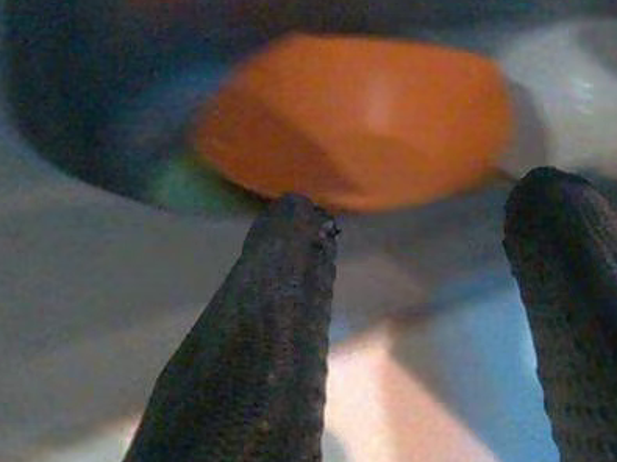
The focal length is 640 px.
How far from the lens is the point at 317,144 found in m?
0.44

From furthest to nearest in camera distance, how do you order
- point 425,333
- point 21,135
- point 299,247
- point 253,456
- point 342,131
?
point 342,131 > point 21,135 > point 425,333 > point 299,247 > point 253,456

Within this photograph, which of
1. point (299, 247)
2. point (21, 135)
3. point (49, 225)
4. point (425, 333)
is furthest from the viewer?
point (21, 135)

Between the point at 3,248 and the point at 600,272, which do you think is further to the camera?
the point at 3,248

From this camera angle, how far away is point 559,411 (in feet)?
0.24

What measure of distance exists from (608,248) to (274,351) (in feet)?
0.14

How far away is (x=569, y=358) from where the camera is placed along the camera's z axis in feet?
0.23

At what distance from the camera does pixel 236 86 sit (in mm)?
433

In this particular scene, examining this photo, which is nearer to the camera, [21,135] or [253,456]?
[253,456]

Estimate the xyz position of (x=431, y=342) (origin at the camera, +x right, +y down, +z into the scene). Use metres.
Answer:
(0.029, 0.026, 0.145)

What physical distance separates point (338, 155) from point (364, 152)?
0.062 feet

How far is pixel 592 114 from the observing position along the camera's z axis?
17.20 inches

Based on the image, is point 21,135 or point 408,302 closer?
point 408,302

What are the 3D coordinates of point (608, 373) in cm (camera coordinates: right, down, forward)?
(3.1, 1.5, 6.4)

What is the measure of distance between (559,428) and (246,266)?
4.2 cm

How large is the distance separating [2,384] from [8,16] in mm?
210

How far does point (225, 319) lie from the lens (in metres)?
0.07

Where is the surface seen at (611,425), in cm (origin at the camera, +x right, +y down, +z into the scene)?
(3.1, 2.0, 6.3)

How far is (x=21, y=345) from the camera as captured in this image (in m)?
0.15

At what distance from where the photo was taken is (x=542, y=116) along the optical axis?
0.45 metres

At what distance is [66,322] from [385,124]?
330 millimetres

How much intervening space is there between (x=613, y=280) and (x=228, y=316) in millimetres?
44

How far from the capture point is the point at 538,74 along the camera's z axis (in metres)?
0.46
